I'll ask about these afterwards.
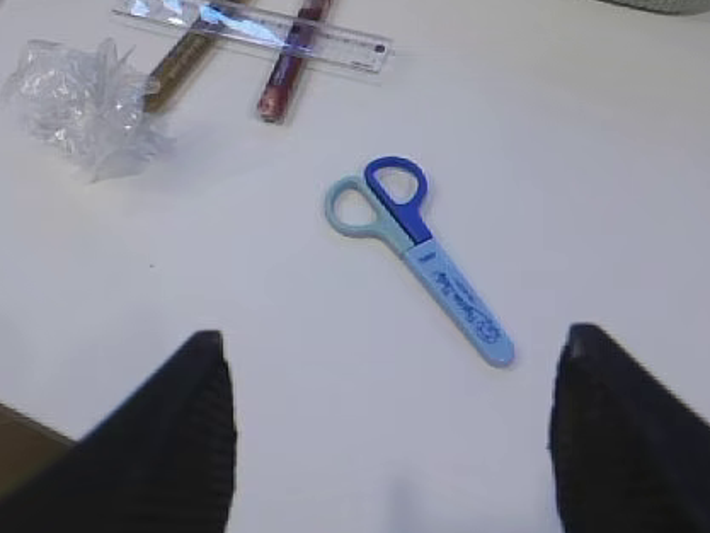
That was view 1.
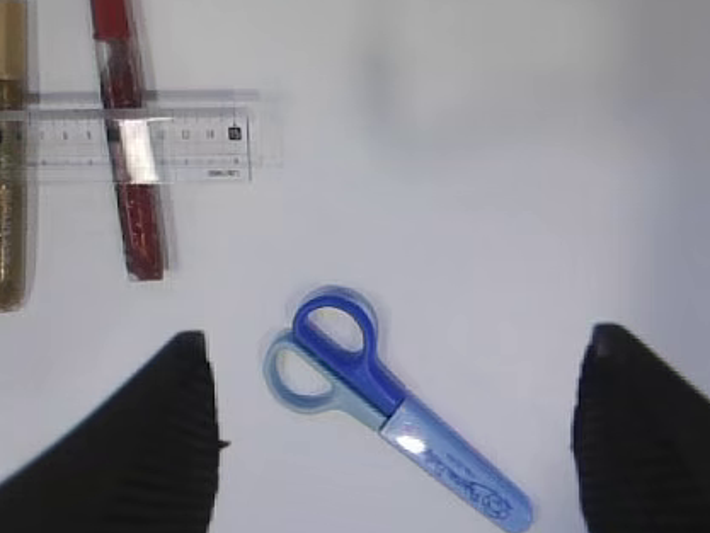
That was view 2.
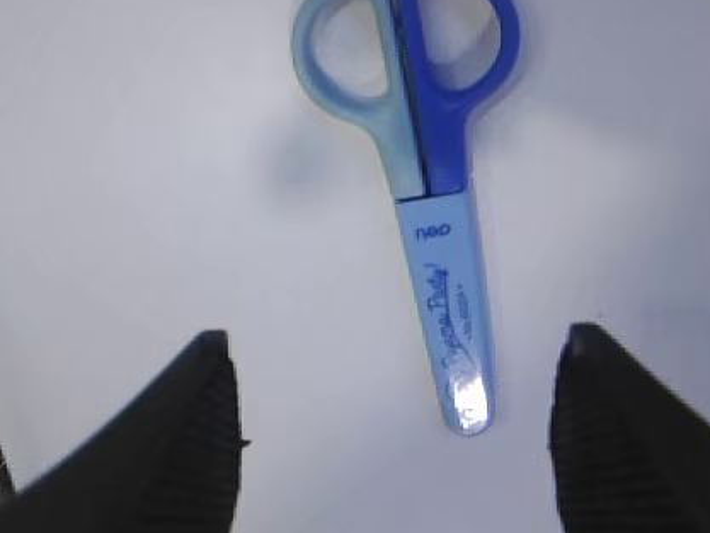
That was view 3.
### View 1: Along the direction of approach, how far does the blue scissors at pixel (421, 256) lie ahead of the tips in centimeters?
For the fingertips to be even with the blue scissors at pixel (421, 256), the arm must advance 24 cm.

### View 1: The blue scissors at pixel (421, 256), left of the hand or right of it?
For alignment with the blue scissors at pixel (421, 256), the direction of travel is right.

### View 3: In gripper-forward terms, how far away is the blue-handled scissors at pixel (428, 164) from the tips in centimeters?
Projected onto the approach axis, the distance from the fingertips to the blue-handled scissors at pixel (428, 164) comes to 8 cm.

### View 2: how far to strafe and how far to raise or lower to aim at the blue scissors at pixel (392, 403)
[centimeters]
The gripper is lined up with the blue scissors at pixel (392, 403) once it moves 0 cm to the right and 15 cm down.

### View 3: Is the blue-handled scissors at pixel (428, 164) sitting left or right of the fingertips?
Relative to the end effector, the blue-handled scissors at pixel (428, 164) falls on the right.

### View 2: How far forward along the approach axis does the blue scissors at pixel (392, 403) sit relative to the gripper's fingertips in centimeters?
Ignoring sideways offset, the blue scissors at pixel (392, 403) are ahead of the fingertips along the gripper's pointing direction by 16 cm.

